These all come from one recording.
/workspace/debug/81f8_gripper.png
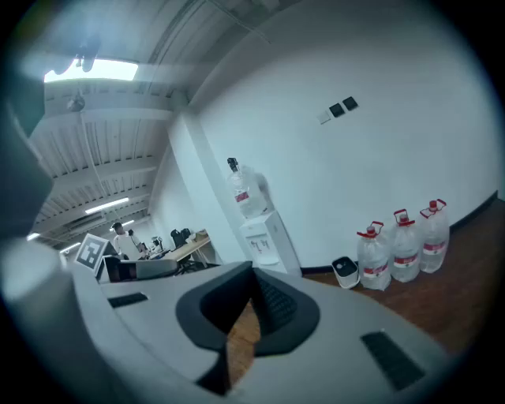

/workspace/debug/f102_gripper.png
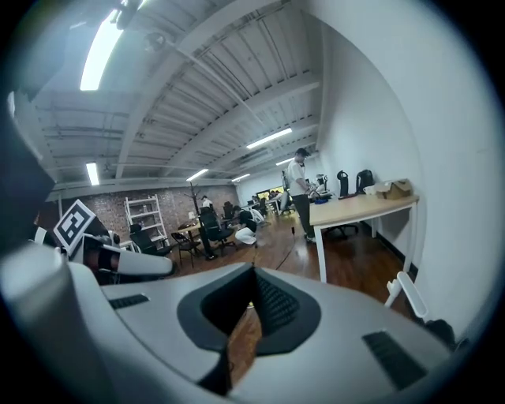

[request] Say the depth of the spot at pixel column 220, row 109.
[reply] 215.6 cm
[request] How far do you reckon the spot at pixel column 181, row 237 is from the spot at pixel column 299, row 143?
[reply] 547.1 cm
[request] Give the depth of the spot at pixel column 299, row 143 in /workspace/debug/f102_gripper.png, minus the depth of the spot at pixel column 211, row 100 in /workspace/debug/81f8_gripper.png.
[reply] 351.3 cm
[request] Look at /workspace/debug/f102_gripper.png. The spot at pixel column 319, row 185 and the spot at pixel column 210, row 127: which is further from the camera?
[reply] the spot at pixel column 319, row 185
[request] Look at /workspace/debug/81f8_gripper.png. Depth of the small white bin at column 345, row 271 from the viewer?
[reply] 83.9 cm
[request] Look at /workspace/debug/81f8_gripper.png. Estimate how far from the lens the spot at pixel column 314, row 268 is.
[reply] 112.7 cm
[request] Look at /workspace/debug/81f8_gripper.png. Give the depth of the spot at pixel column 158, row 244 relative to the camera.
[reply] 364.9 cm
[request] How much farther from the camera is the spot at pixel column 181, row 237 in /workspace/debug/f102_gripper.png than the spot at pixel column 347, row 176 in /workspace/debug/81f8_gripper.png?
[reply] 139.9 cm
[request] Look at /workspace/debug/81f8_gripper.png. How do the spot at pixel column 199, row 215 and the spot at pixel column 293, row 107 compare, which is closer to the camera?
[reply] the spot at pixel column 293, row 107
